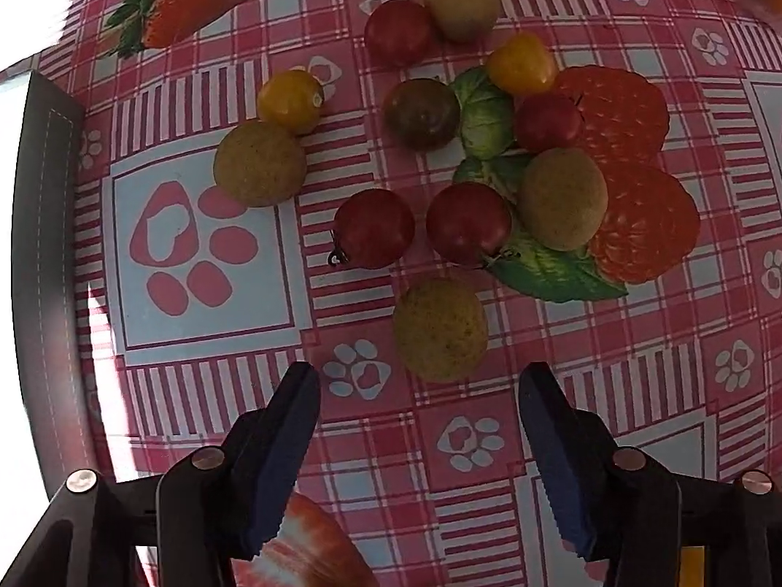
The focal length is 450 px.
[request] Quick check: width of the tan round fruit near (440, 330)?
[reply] Just about 2.5 centimetres.
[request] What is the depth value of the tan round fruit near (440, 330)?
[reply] Looks like 11.6 centimetres.
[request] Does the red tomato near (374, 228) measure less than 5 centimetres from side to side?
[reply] Yes.
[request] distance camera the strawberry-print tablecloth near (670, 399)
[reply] 12.9 centimetres, roughly.
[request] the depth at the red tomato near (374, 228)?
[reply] Maybe 11.5 centimetres.
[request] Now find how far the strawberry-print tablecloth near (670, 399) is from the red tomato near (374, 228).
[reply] ~11.1 centimetres
